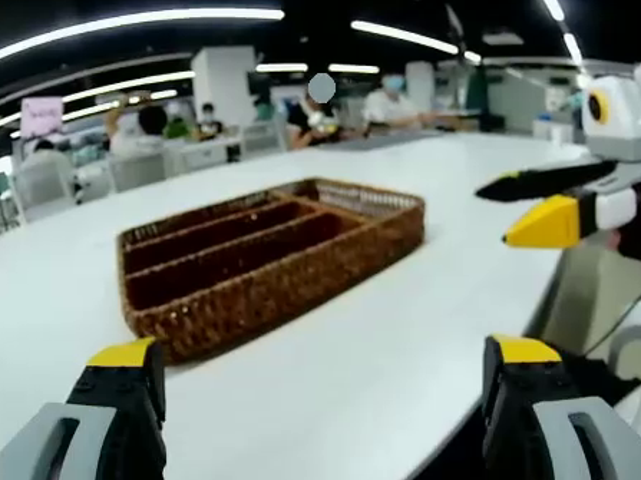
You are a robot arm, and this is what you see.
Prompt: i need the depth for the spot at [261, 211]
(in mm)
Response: 412 millimeters

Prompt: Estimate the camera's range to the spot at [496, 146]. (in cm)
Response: 106.5 centimeters

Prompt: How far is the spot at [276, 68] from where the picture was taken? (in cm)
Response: 389.4 centimeters

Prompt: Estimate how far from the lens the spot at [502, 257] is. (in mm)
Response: 308 millimeters

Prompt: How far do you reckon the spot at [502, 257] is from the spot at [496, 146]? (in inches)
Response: 39.4 inches

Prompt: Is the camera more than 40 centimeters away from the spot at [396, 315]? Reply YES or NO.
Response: NO

